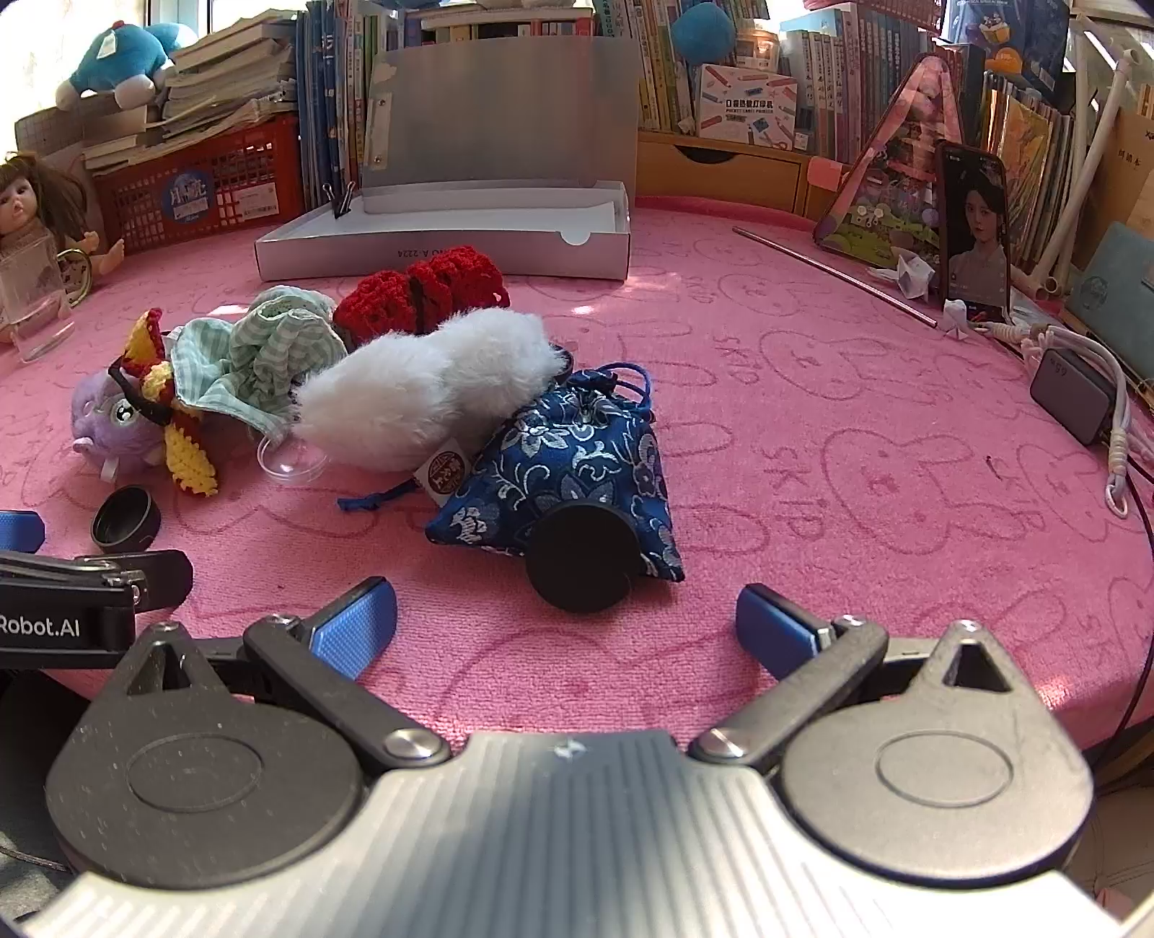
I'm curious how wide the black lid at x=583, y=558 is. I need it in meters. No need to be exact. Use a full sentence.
The width across the black lid at x=583, y=558 works out to 0.03 m.
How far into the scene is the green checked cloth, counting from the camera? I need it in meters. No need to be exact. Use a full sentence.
The camera is separated from the green checked cloth by 0.20 m.
